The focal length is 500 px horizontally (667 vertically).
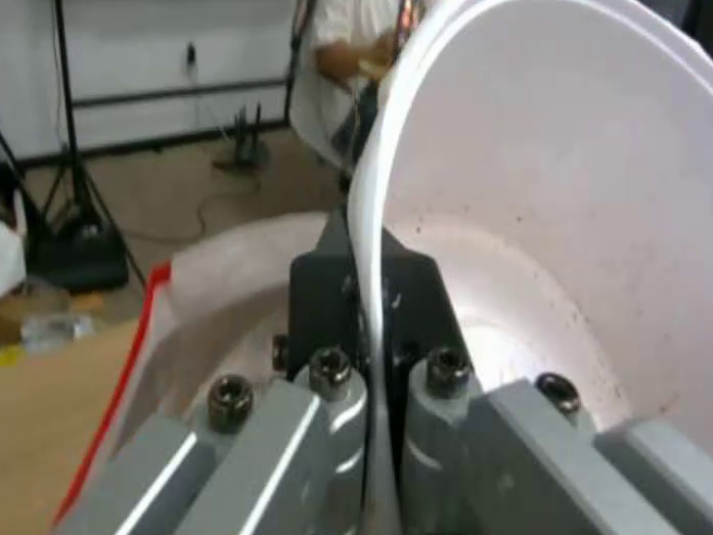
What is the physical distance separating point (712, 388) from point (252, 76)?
10.138ft

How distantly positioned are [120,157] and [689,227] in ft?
9.693

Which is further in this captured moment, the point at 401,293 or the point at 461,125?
the point at 461,125

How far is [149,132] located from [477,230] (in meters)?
2.882

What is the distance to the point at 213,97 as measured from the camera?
2.915 m

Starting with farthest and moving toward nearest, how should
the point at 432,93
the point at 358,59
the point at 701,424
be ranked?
1. the point at 358,59
2. the point at 701,424
3. the point at 432,93

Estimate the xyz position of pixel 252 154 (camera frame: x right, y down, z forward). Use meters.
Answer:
(-0.634, -0.518, 2.954)

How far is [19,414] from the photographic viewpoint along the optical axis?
19.32 inches

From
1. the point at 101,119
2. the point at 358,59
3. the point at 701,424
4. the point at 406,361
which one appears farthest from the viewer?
the point at 101,119

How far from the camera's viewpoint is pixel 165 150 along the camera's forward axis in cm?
287.0

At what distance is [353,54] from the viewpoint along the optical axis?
169.7 centimetres

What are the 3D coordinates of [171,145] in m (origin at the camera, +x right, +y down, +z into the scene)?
(-1.116, -0.555, 2.883)

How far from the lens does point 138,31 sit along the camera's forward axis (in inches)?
99.25

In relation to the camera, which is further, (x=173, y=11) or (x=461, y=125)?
(x=173, y=11)

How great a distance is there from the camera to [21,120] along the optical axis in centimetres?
236.3

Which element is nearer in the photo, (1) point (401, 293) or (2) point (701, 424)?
(1) point (401, 293)

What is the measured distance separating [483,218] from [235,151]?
2.863m

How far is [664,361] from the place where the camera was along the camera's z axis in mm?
235

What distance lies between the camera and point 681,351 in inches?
9.16

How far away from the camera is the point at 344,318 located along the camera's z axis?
0.115 metres

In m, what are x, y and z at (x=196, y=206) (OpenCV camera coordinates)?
(-0.836, -0.245, 2.526)

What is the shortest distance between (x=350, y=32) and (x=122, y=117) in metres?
1.550

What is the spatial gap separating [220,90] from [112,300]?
141.8 centimetres
